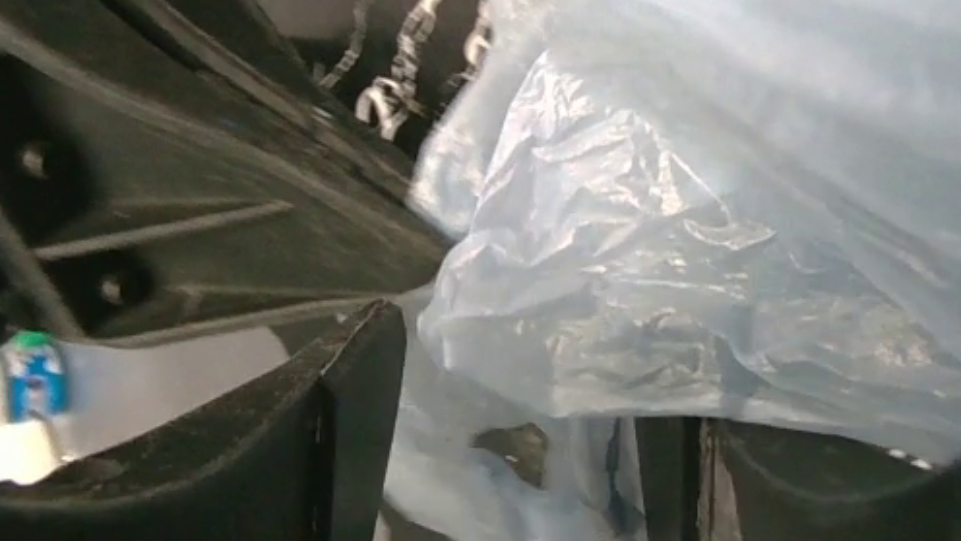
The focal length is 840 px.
Relative to my fingers, the trash bag seen at column 899, row 167 is on my right.
